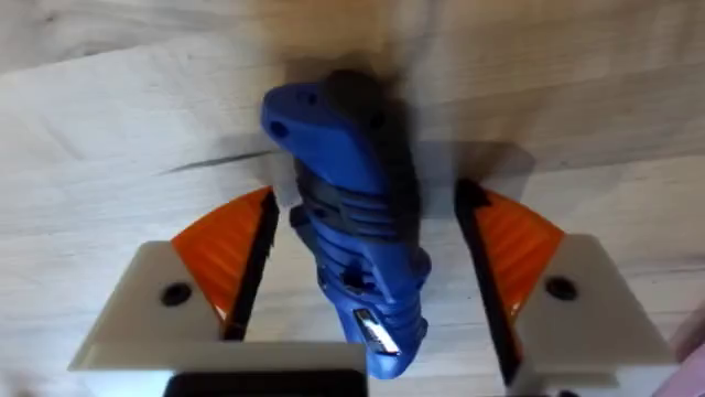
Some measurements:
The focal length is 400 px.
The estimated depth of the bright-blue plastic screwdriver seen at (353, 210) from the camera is 17cm.
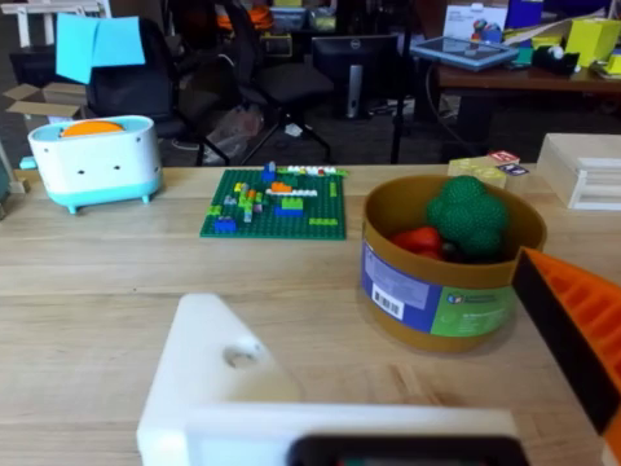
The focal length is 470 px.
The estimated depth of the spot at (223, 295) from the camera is 44cm.
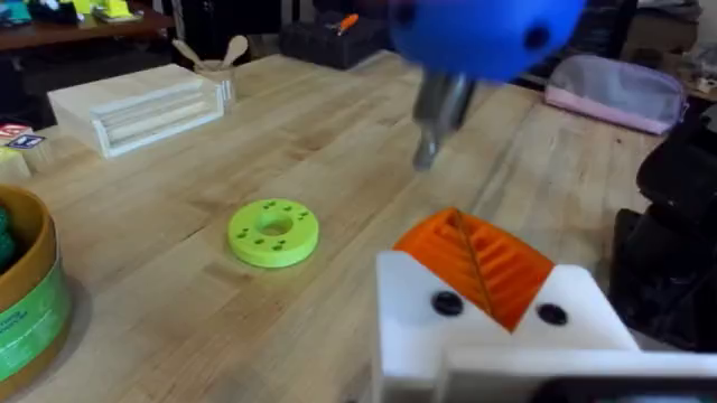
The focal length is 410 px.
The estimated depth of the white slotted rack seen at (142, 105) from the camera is 55cm.
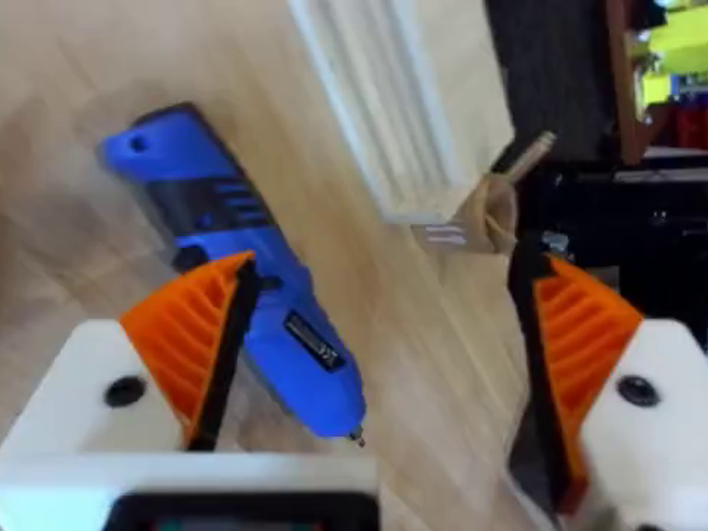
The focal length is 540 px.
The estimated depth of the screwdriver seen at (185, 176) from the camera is 24cm.
